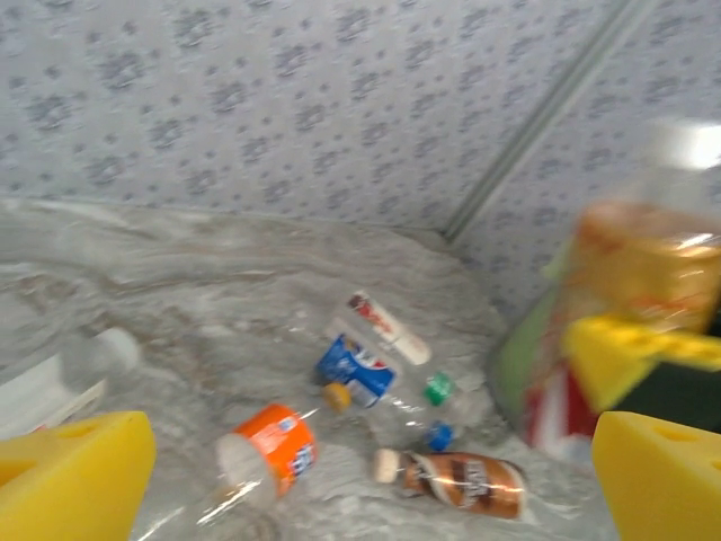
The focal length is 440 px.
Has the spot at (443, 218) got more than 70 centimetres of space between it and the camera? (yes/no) Yes
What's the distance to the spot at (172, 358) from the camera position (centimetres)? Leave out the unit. 44.3
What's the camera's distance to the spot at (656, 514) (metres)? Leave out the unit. 0.074
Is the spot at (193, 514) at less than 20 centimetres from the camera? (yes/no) No
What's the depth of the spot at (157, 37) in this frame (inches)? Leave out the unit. 17.7
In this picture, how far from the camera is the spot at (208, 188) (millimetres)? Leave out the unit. 618
